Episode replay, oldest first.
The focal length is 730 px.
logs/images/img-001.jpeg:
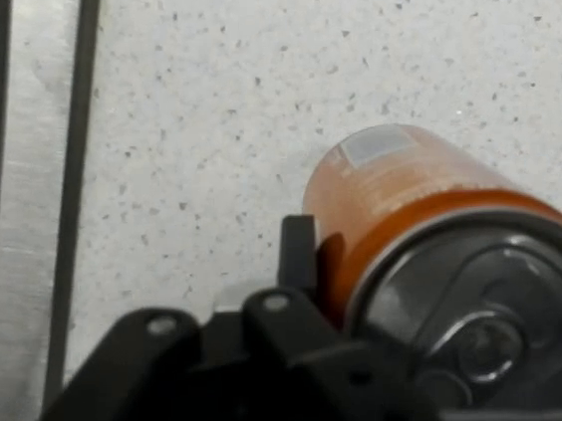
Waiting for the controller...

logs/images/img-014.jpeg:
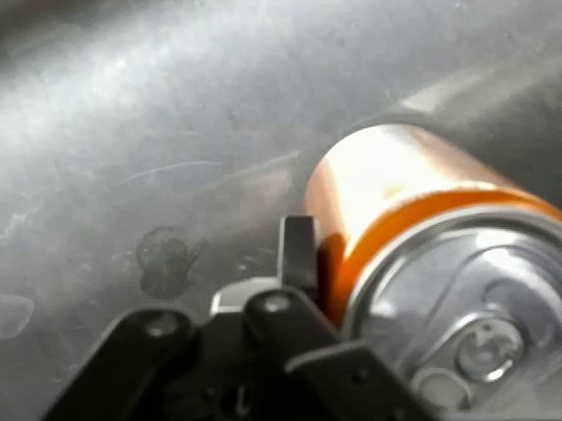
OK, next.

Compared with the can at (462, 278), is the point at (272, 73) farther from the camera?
yes
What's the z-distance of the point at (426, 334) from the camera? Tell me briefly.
Approximately 133 mm.
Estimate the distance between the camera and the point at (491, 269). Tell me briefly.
That's 132 mm.
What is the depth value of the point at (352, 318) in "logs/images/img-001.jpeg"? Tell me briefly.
131 mm, roughly.
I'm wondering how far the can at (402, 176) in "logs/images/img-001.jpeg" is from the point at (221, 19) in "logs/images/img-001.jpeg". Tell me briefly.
Approximately 130 mm.
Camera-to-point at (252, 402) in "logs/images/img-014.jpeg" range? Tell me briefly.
I'd say 122 mm.
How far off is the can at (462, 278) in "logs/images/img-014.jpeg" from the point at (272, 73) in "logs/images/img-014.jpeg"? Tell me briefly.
Estimated: 117 mm.
